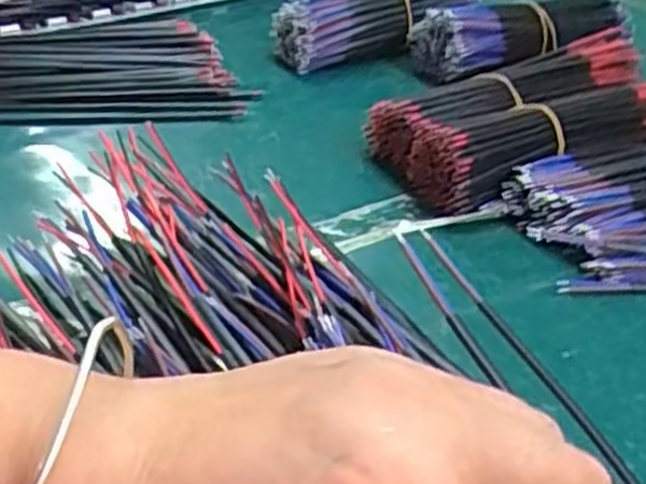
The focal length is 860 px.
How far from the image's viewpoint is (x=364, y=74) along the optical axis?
1.884ft

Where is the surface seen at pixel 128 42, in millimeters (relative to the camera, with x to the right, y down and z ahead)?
(-126, -130, 545)

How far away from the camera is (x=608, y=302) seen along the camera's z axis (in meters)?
0.380

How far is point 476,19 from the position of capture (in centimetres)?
56.2

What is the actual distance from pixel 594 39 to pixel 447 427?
42.2cm

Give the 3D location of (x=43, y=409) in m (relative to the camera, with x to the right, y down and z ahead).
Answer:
(-0.065, 0.039, 0.198)

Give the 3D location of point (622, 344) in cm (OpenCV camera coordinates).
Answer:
(12.1, 4.1, 35.8)

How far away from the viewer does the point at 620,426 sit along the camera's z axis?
317mm

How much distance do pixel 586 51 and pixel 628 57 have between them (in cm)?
3.2

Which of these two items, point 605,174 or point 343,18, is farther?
point 343,18

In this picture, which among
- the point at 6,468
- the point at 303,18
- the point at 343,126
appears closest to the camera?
the point at 6,468

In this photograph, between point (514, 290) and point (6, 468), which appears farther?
point (514, 290)

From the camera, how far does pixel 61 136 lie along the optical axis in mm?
482

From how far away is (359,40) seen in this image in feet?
1.920

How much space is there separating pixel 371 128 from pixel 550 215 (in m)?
0.123

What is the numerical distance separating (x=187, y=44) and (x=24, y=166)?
0.164 meters

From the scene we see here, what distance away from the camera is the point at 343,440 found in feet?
0.593

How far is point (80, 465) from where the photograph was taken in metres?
0.189

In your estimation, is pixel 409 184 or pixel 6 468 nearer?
pixel 6 468

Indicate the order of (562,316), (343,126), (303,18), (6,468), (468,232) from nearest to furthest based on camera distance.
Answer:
(6,468) < (562,316) < (468,232) < (343,126) < (303,18)

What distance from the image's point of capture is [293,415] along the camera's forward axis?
19.0 cm

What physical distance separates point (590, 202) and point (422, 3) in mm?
244
